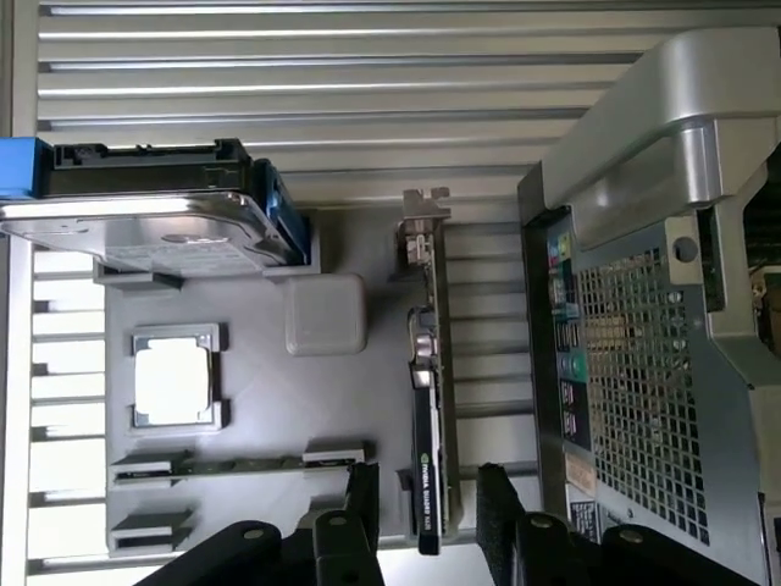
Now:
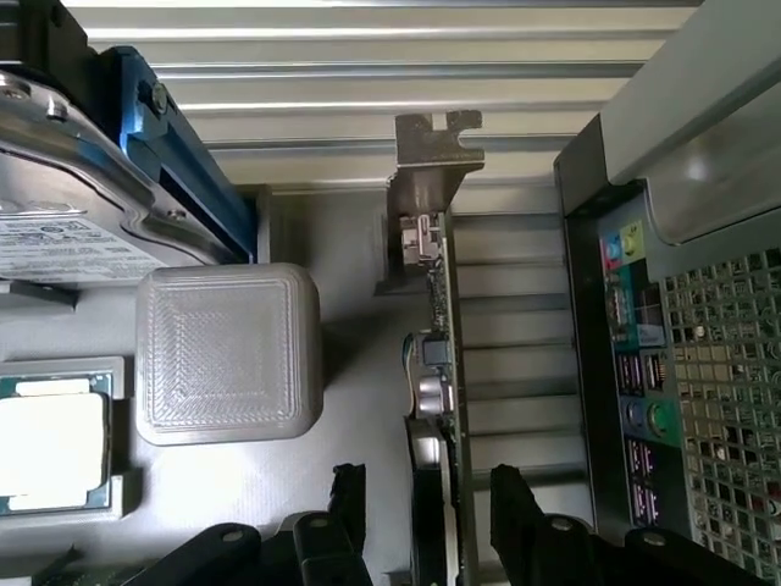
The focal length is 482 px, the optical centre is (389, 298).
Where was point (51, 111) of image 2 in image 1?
[242, 203]
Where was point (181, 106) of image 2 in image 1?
[247, 143]
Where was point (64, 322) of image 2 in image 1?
[173, 300]
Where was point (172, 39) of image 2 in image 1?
[240, 93]
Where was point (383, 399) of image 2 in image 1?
[394, 354]
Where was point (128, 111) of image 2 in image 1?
[270, 195]
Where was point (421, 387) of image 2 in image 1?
[418, 341]
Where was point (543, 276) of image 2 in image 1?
[508, 268]
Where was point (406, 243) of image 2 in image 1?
[410, 249]
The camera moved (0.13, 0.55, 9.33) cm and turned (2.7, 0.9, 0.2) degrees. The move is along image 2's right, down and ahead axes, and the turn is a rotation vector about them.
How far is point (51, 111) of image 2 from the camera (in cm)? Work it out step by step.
Same point in image 1: (242, 203)
Lens distortion: small
Without the rotation = (242, 203) rotated by (-2.7, -0.9, -0.2) degrees = (235, 227)
Disparity in x = 235 - 51 = 184 px
Pixels from centre = 235 - 389 = -154 px
Depth = (focal length · move right - pixels from centre · move ahead) / disparity = (482 · 0.13 - (-154) · 9.33) / 184 = (62.66 - (-1436.82)) / 184 = 1499.48 / 184 = 8.1 cm
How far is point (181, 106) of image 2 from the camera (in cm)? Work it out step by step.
Same point in image 1: (247, 143)
Lens distortion: small
Without the rotation = (247, 143) rotated by (-2.7, -0.9, -0.2) degrees = (240, 168)
Disparity in y = 168 - 106 = 62 px
Pixels from centre = 168 - 298 = -130 px
Depth = (focal length · move down - pixels from centre · move ahead) / disparity = (482 · 0.55 - (-130) · 9.33) / 62 = (265.1 - (-1212.9)) / 62 = 1478 / 62 = 23.8 cm
